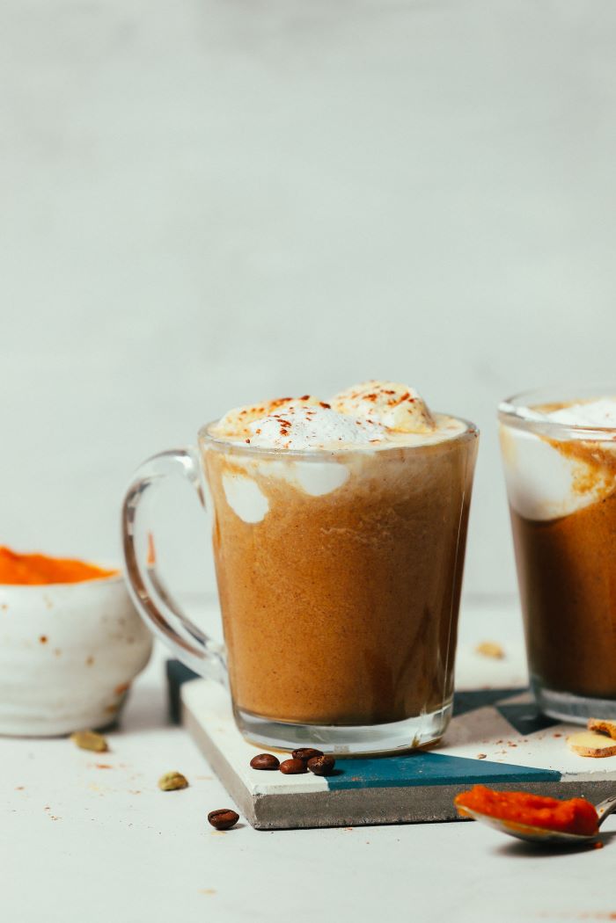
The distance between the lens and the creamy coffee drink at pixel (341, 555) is 59.5 cm.
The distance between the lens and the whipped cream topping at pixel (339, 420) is 60.3 cm.
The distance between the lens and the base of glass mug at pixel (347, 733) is 60.8 cm.
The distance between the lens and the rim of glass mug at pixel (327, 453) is 58.5 cm.
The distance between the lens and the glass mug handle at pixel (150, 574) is 66.5 cm.
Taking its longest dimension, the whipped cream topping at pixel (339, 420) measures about 7.9 cm.
